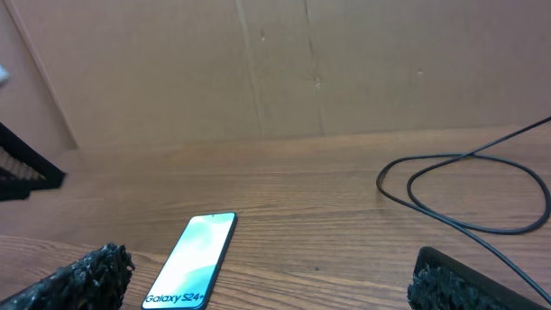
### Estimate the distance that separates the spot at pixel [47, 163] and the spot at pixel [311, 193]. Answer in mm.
It comes to 332 millimetres.

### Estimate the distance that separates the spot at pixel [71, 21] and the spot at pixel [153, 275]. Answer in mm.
It comes to 750 millimetres.

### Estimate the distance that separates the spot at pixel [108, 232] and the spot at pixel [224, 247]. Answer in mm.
It comes to 226 millimetres.

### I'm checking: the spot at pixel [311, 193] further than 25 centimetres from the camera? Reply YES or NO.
YES

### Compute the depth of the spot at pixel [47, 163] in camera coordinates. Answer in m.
It's about 0.251 metres away.

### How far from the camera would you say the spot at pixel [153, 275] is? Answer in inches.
The spot at pixel [153, 275] sits about 14.3 inches away.

